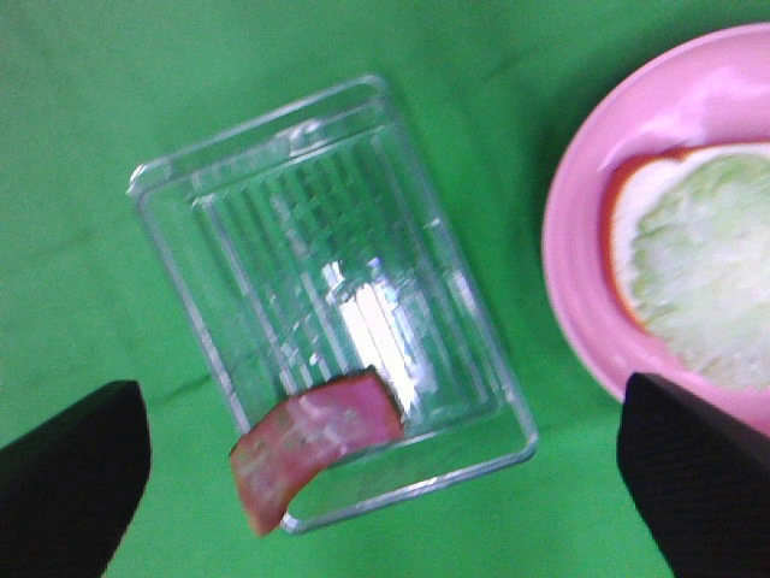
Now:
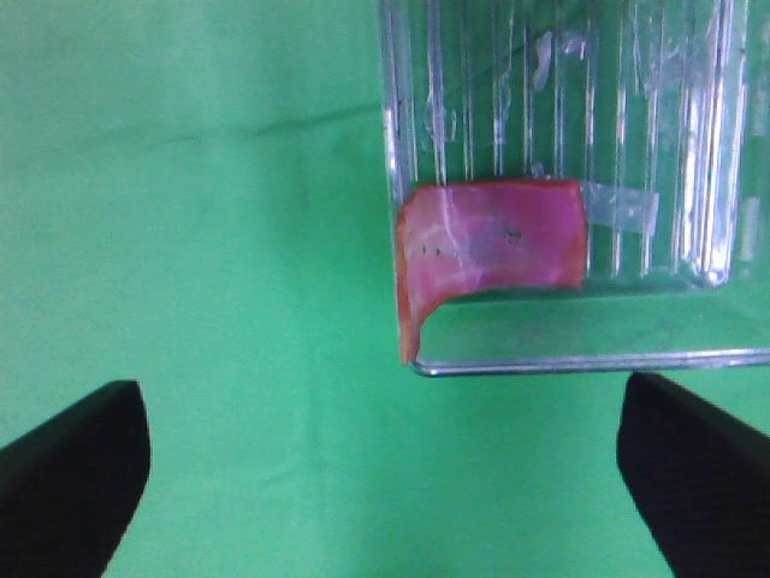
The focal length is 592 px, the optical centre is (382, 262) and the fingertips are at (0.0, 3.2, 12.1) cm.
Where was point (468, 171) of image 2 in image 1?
[308, 383]
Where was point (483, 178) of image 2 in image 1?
[318, 385]
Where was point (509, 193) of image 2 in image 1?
[335, 391]
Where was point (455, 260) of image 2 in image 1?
[319, 442]
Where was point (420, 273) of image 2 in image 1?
[285, 464]
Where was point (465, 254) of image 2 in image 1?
[325, 435]
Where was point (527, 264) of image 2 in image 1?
[367, 430]
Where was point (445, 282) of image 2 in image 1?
[314, 460]
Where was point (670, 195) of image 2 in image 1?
[440, 362]
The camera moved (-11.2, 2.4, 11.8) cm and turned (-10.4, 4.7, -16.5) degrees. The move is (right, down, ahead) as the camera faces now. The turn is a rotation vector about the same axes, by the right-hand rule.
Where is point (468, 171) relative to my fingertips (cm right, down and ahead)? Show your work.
Same point in image 1: (308, 383)
Lens distortion: small
Without the rotation = (308, 383) rotated by (10.4, -4.7, 16.5) degrees = (244, 244)
Shift in x = 244 − 468 = -224 px
Pixels from centre = 244 − 382 = -138 px
Depth = (focal length × move right − pixels from centre × move ahead) ÷ shift = (592 × (-11.2) − (-138) × 11.8) ÷ (-224) = (-6630.4 − (-1628.4)) ÷ (-224) = -5002 ÷ (-224) = 22.3 cm
Right of the camera = (x − centre x) × depth ÷ focal length = (468 − 382) × 22.3 ÷ 592 = 3.2 cm
Down from the camera = (y − centre y) × depth ÷ focal length = (171 − 262) × 22.3 ÷ 592 = -3.4 cm
From the fingertips = (right, down, depth) − fingertips = (3.2, -3.4, 22.3) − (0.0, 3.2, 12.1) = (3.2, -6.6, 10.2) cm
Is that point where the fingertips would close? no
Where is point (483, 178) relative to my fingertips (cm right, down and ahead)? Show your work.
Same point in image 1: (318, 385)
Lens distortion: small
Without the rotation = (318, 385) rotated by (10.4, -4.7, 16.5) degrees = (253, 248)
Shift in x = 253 − 483 = -230 px
Pixels from centre = 253 − 382 = -129 px
Depth = (focal length × move right − pixels from centre × move ahead) ÷ shift = (592 × (-11.2) − (-129) × 11.8) ÷ (-230) = (-6630.4 − (-1522.2)) ÷ (-230) = -5108.2 ÷ (-230) = 22.2 cm
Right of the camera = (x − centre x) × depth ÷ focal length = (483 − 382) × 22.2 ÷ 592 = 3.8 cm
Down from the camera = (y − centre y) × depth ÷ focal length = (178 − 262) × 22.2 ÷ 592 = -3.1 cm
From the fingertips = (right, down, depth) − fingertips = (3.8, -3.1, 22.2) − (0.0, 3.2, 12.1) = (3.8, -6.3, 10.1) cm
Is that point where the fingertips would close? no
